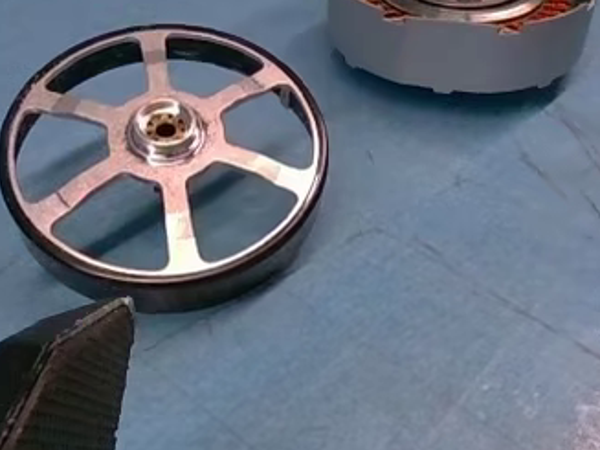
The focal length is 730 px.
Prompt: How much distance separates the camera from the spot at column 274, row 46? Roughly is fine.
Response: Roughly 0.27 m

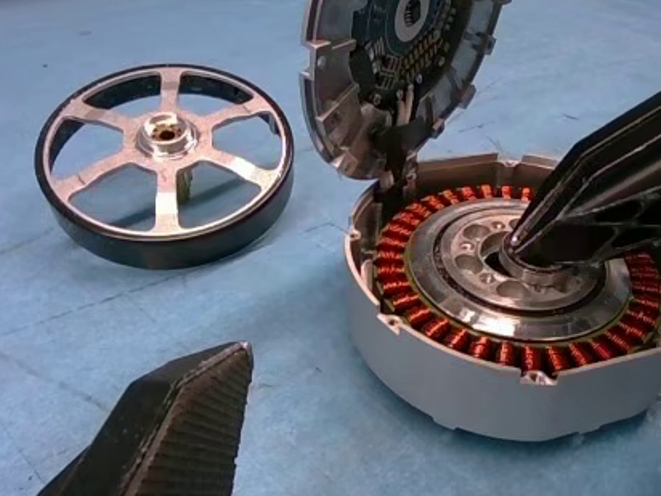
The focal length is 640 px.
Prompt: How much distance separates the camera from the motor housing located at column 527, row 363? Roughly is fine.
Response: Roughly 0.14 m

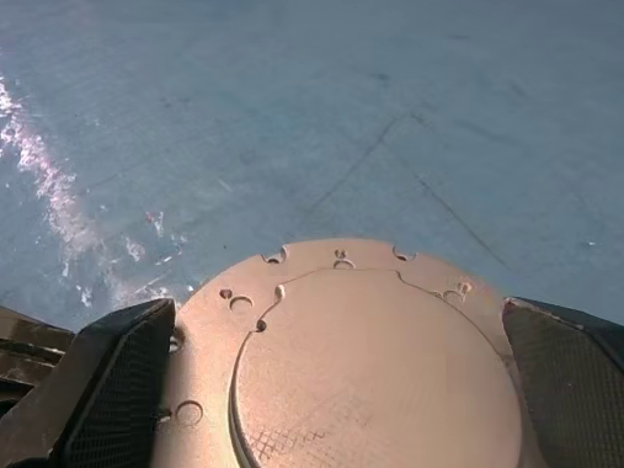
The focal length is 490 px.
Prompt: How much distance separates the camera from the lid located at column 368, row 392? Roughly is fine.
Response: Roughly 0.09 m

